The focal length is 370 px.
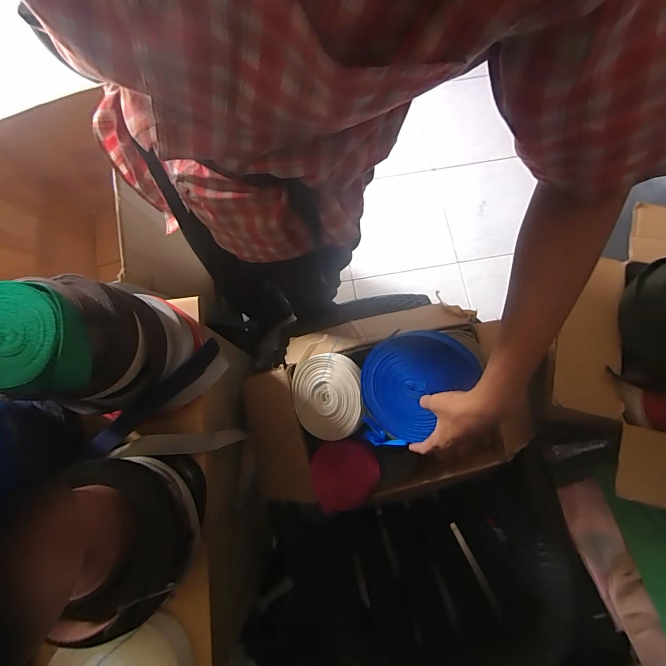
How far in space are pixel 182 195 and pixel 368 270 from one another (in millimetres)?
1138

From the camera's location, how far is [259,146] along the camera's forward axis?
0.981 ft

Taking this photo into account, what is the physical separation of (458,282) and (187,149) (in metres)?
1.195

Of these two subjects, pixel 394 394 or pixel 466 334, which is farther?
pixel 466 334

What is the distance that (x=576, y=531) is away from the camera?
2.118 ft

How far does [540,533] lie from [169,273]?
2.851ft

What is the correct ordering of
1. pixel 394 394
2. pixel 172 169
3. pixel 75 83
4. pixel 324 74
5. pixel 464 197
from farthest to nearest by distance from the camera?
pixel 75 83 → pixel 464 197 → pixel 394 394 → pixel 172 169 → pixel 324 74

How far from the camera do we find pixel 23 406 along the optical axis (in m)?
0.385

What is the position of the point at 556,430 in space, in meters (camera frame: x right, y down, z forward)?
(0.554, 0.241, 0.911)

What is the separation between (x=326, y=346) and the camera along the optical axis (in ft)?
2.334

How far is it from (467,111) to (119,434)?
165.4 cm

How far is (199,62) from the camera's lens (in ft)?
0.725

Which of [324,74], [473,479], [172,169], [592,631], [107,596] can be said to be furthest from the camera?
[473,479]

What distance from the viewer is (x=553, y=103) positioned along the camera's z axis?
178 millimetres

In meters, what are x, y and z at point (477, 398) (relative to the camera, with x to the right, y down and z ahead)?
(0.153, 0.069, 0.389)

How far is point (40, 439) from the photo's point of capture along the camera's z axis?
0.391 meters

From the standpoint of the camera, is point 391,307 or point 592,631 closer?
point 592,631

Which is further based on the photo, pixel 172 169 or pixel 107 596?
pixel 172 169

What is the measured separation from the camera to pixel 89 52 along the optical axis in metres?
0.245

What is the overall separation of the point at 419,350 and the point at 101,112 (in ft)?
1.545

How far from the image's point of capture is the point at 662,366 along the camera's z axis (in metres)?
0.571

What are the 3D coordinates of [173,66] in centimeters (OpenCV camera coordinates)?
(-9.8, -16.3, 22.4)

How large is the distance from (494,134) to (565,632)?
5.451ft
